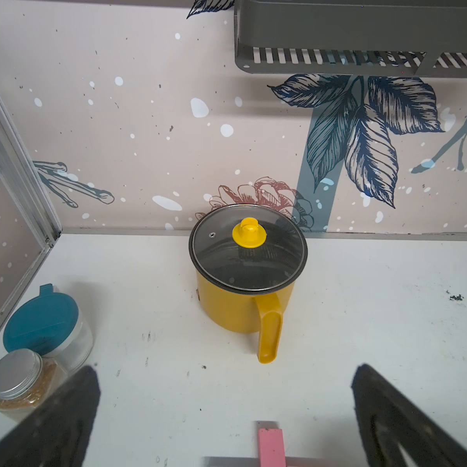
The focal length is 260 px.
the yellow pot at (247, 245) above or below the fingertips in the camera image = above
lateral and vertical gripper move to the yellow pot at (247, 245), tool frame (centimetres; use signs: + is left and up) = [-3.3, -9.6]
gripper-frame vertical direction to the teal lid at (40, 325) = down
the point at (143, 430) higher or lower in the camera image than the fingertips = lower
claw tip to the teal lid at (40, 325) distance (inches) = 13.3
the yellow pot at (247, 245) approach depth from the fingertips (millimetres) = 251
